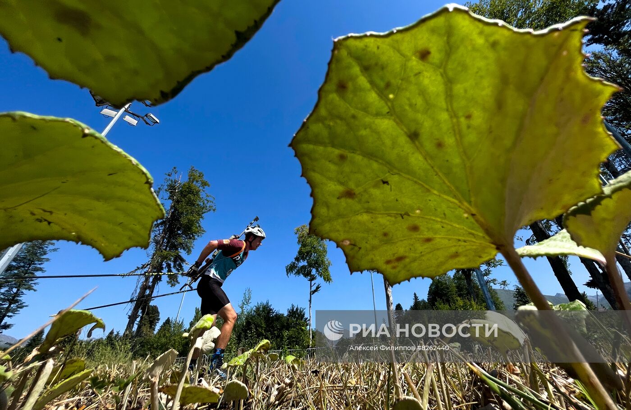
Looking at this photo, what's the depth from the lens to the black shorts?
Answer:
3.55 m
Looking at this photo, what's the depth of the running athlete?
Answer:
3.70 m
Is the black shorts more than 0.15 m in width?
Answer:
yes
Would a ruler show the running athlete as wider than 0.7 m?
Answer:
no
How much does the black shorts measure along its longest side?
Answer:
0.43 m
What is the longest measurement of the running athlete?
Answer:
1.65 m
